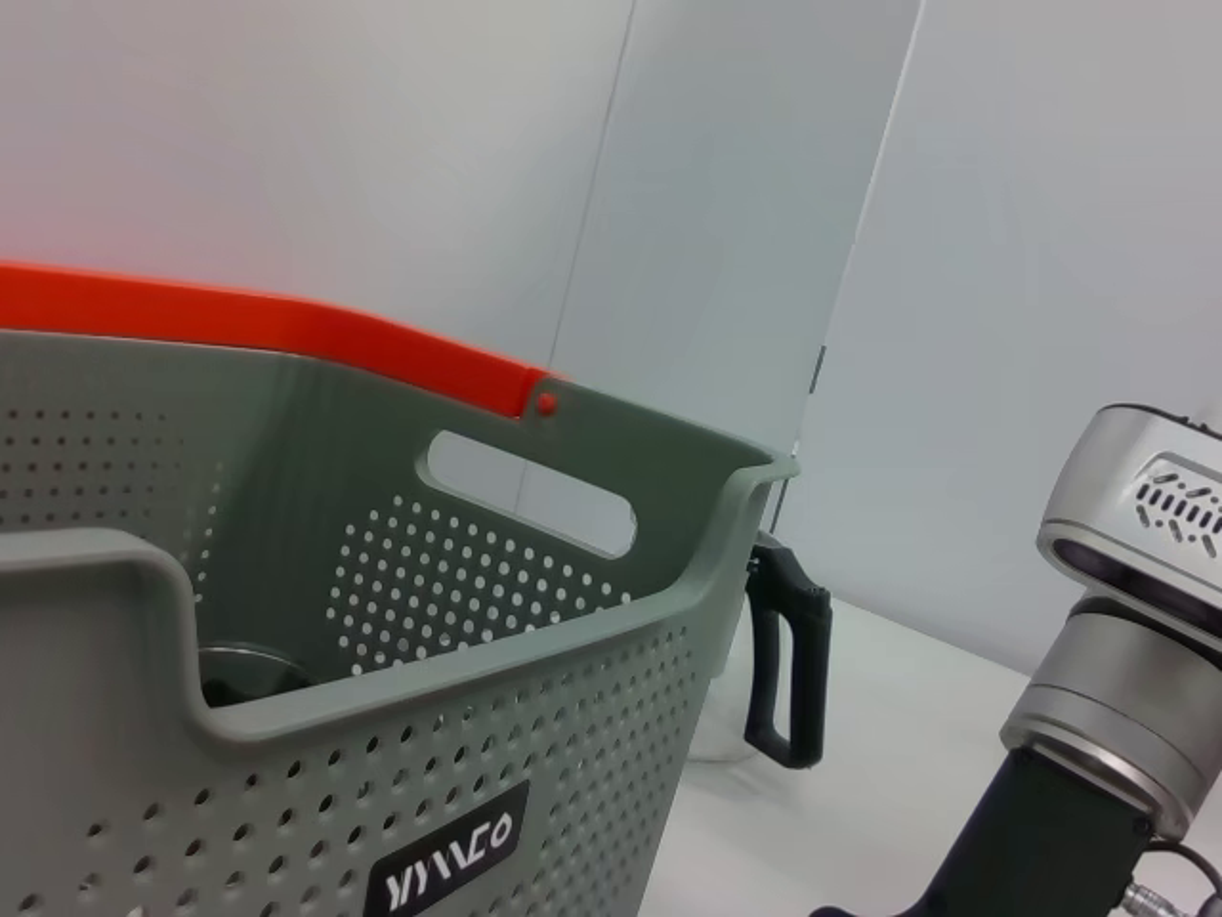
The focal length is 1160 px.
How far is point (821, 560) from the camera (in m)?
1.024
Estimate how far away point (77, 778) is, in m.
0.185
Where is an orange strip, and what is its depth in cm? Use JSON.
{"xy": [58, 300], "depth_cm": 42.5}
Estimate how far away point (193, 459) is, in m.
0.490
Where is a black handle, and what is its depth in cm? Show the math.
Location: (778, 587)
Edge pixels: (787, 766), (790, 551)
Apparent size = √((790 - 787)² + (766 - 551)²) = 215 px
Actual size ≈ 10.9 cm
Depth = focal length · actual size / apparent size = 1160 · 10.9 / 215 = 58.8 cm
